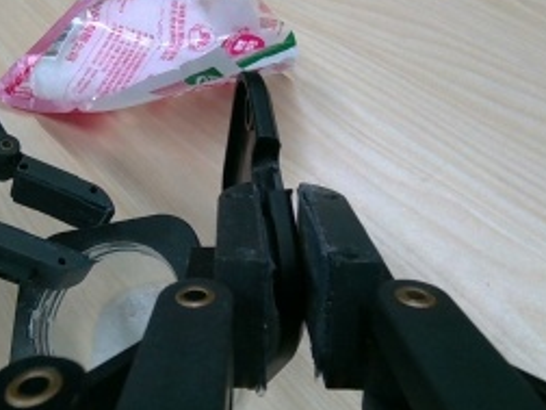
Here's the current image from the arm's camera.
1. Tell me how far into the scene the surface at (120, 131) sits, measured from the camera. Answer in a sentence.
The range from the camera to the surface at (120, 131) is 31.2cm.
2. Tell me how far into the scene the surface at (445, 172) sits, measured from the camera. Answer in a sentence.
The range from the camera to the surface at (445, 172) is 27.7cm.
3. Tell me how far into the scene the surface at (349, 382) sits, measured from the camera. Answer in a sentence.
The range from the camera to the surface at (349, 382) is 8.2cm.
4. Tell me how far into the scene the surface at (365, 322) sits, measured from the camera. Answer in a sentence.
The range from the camera to the surface at (365, 322) is 7.9cm.
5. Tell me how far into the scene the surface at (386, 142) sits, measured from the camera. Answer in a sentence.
The range from the camera to the surface at (386, 142) is 28.9cm.
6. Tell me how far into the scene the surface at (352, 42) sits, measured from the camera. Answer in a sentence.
The range from the camera to the surface at (352, 42) is 32.9cm.
